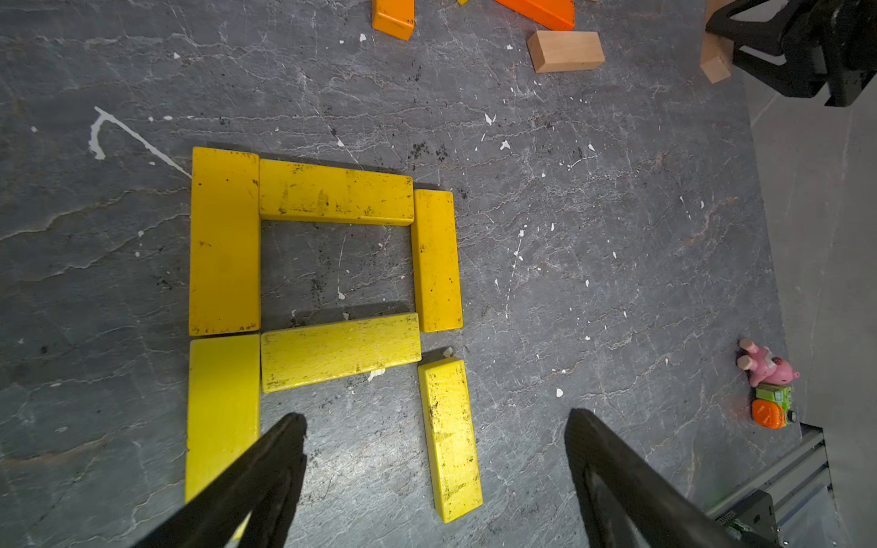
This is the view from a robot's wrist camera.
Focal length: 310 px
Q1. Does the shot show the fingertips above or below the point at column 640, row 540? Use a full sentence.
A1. The fingertips appear above the point at column 640, row 540 in the shot.

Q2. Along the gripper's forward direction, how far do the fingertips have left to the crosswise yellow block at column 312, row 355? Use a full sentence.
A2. Moving straight along its axis, the tool tip reaches the level of the crosswise yellow block at column 312, row 355 after 2.6 in.

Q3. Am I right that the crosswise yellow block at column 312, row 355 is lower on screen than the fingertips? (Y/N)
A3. N.

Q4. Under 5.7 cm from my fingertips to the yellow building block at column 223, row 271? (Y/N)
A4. N

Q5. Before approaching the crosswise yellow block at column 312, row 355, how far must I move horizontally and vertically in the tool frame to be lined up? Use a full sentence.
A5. The in-plane displacement from the gripper axis to the crosswise yellow block at column 312, row 355 amounts to 2.7 in left and 1.2 in down.

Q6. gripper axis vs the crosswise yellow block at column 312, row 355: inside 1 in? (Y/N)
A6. N

